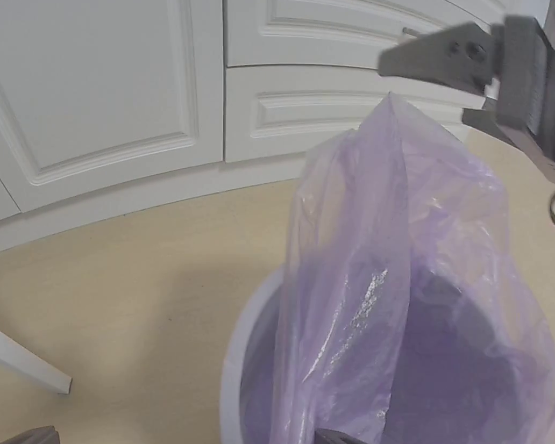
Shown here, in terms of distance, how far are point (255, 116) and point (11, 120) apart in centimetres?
40.4

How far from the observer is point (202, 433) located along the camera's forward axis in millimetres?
277

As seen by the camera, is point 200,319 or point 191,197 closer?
point 200,319

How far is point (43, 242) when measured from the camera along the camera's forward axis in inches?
17.19

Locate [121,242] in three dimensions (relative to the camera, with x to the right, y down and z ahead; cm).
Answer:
(-28.9, 2.9, 47.2)

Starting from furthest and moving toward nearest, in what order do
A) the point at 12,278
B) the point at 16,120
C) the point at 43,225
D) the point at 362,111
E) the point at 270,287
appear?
the point at 362,111 → the point at 43,225 → the point at 12,278 → the point at 16,120 → the point at 270,287

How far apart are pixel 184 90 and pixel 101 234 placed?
31.2cm

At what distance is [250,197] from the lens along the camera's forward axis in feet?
2.034

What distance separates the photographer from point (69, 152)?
377 mm

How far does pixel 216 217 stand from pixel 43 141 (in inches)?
13.56

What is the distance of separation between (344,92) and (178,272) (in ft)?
1.557

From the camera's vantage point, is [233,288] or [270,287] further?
[233,288]

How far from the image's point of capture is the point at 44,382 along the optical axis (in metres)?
0.217

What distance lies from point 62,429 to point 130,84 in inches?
20.26

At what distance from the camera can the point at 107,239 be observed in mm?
473

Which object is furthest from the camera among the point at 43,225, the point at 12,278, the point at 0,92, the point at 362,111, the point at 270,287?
the point at 362,111

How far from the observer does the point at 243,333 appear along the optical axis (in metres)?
0.152

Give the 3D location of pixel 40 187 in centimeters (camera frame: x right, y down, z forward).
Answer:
(-39.5, -8.6, 37.4)

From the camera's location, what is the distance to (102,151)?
1.348ft

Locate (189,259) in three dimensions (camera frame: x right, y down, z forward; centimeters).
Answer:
(-15.3, 6.3, 47.2)

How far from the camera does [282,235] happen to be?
1.815ft

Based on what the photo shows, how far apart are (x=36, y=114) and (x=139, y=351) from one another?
0.396m
